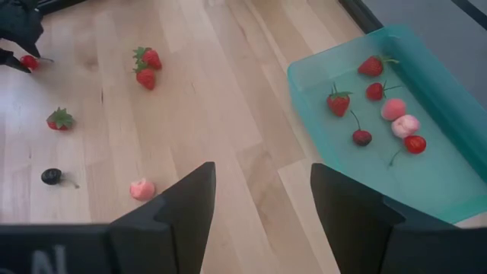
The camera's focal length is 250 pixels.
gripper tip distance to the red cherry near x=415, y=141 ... 31.3 centimetres
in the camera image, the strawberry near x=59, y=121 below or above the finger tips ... above
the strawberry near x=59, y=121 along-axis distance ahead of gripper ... 29.6 centimetres
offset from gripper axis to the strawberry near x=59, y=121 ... left: 31.8 centimetres, down: 6.6 centimetres
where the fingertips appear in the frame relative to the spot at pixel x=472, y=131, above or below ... below
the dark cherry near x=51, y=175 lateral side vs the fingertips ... left
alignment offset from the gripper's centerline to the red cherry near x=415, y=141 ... right: 22.1 centimetres, down: 6.8 centimetres
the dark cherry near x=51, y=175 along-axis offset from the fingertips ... 23.7 centimetres
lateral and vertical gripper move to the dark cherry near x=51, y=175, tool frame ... left: 30.7 centimetres, down: 13.5 centimetres
